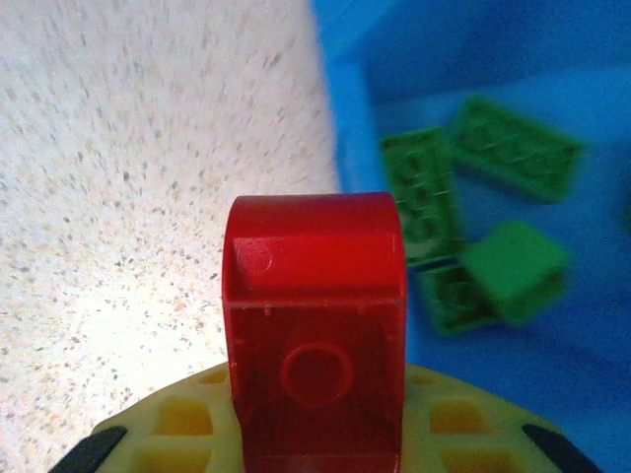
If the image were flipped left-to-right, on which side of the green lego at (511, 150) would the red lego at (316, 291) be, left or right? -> right
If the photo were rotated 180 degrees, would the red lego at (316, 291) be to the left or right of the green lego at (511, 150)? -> right
